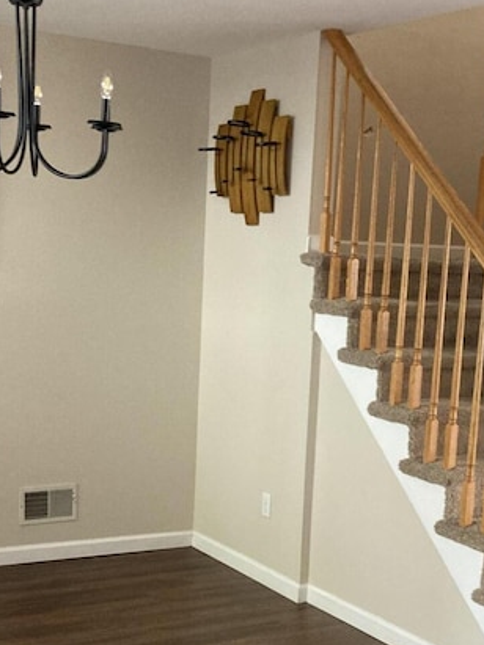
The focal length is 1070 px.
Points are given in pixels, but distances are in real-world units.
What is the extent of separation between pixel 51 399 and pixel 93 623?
1227 millimetres

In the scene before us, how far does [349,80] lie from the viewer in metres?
4.60

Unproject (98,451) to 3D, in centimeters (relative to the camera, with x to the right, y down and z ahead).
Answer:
(-71, 64, 526)

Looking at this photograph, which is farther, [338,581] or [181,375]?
[181,375]

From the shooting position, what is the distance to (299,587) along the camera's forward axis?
15.5 ft

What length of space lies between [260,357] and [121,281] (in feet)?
2.60

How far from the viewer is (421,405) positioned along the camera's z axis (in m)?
3.83

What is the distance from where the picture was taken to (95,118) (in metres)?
5.16

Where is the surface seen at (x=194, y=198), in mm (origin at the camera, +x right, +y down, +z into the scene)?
(-239, -610, 5469)

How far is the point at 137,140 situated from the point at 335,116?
1044mm

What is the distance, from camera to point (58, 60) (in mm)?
5036

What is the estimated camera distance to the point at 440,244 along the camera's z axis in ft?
17.3

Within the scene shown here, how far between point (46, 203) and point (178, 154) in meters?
0.74

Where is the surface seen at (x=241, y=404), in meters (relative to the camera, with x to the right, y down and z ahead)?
(0.00, 0.40, 5.19)

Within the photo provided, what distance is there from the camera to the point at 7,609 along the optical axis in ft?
14.5

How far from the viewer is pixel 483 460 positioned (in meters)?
3.65

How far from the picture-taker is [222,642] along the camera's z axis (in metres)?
4.16

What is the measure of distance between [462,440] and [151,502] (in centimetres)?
217

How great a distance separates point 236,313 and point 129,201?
74cm

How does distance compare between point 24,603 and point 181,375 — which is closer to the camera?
point 24,603
